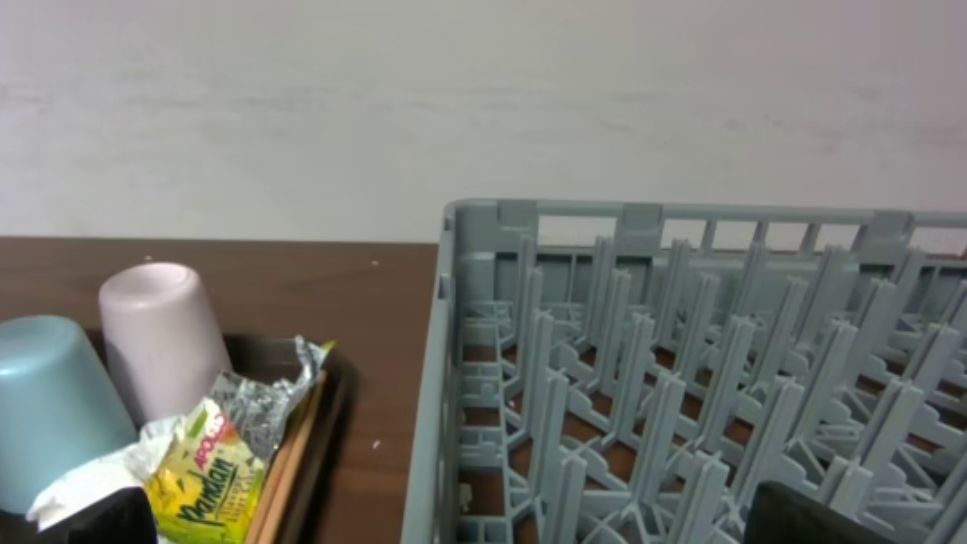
Measure the gap from the fingertips to the white cup at column 161, row 330. (Unit: millimeters)

286

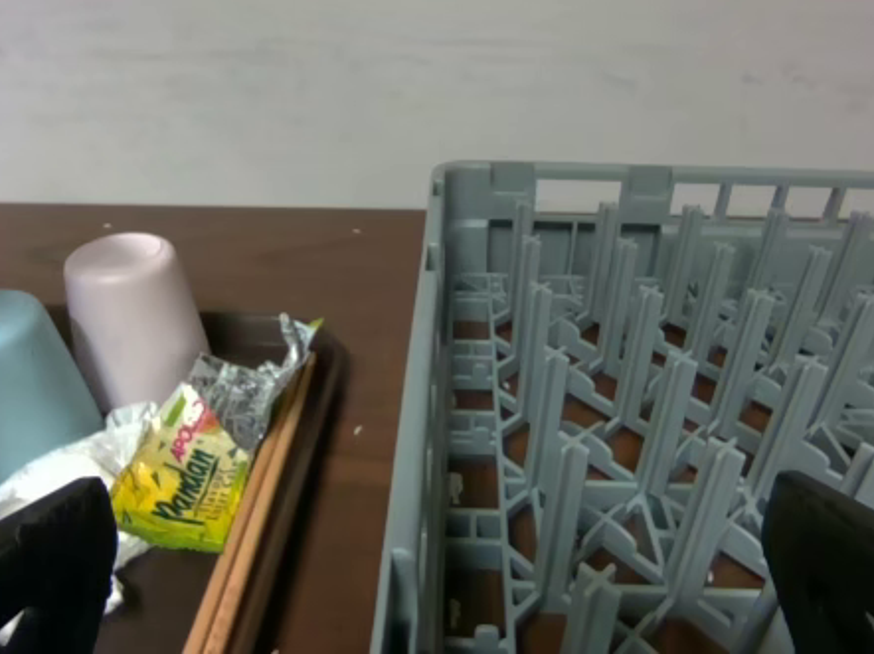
Measure the gap from the fingertips to the light-blue cup at column 2, row 400. (Unit: millimeters)

269

